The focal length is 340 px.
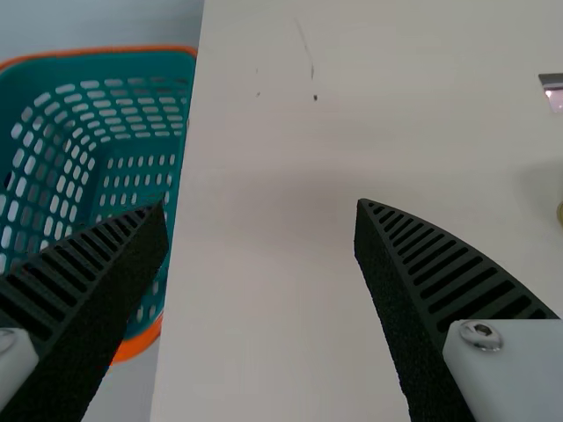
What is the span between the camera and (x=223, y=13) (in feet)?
1.321

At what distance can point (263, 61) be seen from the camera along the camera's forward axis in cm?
37.0

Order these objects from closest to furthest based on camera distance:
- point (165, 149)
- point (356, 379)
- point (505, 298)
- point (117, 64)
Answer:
point (505, 298)
point (356, 379)
point (117, 64)
point (165, 149)

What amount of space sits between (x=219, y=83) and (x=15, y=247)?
1.066ft

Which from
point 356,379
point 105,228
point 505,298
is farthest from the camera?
point 356,379

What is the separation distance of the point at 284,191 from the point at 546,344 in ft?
0.825

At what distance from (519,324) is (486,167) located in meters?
0.286

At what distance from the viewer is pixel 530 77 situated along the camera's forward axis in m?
0.350

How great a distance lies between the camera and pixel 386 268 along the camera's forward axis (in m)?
0.101

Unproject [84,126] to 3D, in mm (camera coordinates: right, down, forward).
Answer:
(-316, -127, 544)

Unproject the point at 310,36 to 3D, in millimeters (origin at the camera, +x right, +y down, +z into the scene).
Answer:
(32, -189, 382)

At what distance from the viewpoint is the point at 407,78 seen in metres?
0.353

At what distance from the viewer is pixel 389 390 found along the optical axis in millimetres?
243

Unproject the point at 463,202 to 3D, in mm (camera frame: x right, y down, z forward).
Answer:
(159, -3, 298)

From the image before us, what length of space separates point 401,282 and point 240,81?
319 mm

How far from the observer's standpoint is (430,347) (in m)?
0.072

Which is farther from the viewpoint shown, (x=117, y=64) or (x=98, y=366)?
(x=117, y=64)

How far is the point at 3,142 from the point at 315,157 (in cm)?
38.8

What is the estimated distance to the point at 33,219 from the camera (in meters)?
0.451

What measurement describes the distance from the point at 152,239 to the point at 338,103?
271 millimetres

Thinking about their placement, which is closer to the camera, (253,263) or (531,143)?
(253,263)

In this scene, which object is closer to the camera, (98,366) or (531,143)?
(98,366)

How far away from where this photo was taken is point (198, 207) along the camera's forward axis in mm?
304
